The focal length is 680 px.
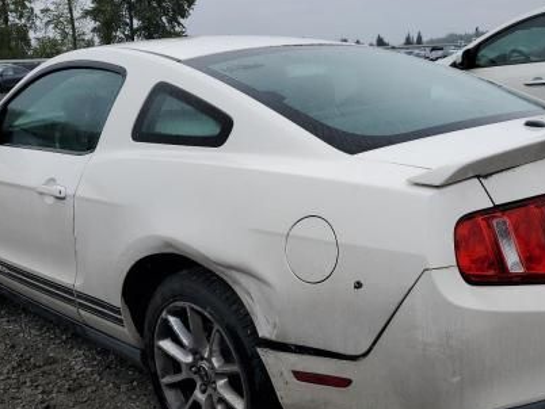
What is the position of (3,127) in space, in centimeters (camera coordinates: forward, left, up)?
(342, 131, 37)

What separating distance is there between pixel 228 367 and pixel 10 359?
5.29 ft

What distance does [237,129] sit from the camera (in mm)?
2180

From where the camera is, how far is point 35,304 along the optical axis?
318 centimetres

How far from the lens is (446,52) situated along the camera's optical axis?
17.9 metres

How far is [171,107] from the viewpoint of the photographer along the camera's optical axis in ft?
8.06

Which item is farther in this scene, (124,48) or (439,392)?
(124,48)

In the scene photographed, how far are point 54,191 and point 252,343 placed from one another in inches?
48.5

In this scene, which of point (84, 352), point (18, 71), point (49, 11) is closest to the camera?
point (84, 352)

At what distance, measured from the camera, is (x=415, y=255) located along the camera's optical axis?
1.59m

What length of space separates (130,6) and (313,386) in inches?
2015

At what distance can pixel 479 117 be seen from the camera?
2269 mm

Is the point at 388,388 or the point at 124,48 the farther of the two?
the point at 124,48

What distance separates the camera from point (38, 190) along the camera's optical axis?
2.88 metres

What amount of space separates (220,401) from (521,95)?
1.70m

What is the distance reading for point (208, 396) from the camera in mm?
2213

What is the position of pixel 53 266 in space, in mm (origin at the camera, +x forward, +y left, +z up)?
(2869, 910, -259)

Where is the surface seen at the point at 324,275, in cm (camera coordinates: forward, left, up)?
(174, -14, -18)

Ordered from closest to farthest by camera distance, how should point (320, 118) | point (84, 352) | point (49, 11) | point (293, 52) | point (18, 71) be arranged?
point (320, 118)
point (293, 52)
point (84, 352)
point (18, 71)
point (49, 11)

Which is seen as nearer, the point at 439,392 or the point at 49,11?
the point at 439,392

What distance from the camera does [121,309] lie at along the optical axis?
8.28ft

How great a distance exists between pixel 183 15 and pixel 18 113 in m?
51.5

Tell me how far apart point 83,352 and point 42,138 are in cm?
104
